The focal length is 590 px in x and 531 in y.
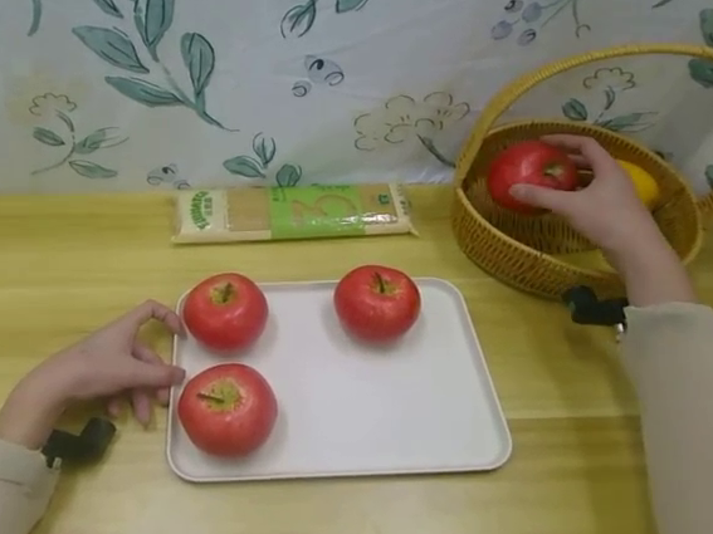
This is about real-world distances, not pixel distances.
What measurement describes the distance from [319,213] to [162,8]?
0.31 meters

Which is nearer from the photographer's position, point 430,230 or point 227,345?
point 227,345

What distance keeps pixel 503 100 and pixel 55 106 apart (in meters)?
0.47

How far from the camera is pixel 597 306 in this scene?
0.58 meters

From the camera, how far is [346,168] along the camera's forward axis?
74.0 centimetres

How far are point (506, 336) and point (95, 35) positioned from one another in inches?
20.87

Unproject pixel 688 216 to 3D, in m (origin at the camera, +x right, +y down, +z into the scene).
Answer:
(0.345, -0.063, 0.687)

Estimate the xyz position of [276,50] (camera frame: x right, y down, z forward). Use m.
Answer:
(-0.079, -0.242, 0.569)

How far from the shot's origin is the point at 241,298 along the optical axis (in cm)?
56.3

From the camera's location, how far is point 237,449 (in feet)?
1.64

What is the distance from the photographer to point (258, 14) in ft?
1.75

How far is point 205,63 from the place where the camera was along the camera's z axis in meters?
0.57

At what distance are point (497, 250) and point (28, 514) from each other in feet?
1.64

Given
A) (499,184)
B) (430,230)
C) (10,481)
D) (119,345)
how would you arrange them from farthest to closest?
(430,230) > (499,184) > (119,345) > (10,481)

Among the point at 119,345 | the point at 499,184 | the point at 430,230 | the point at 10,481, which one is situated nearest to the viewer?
the point at 10,481

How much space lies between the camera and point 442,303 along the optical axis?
651 mm

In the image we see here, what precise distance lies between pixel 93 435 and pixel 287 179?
0.40 metres

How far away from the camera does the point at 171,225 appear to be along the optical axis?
68.0 cm

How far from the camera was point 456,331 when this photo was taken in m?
0.63

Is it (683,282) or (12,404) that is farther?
(683,282)

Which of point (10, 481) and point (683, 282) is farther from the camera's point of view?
point (683, 282)

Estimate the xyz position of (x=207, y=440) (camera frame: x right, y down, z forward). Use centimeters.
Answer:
(-12.4, 15.8, 49.2)

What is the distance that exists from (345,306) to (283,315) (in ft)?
0.25
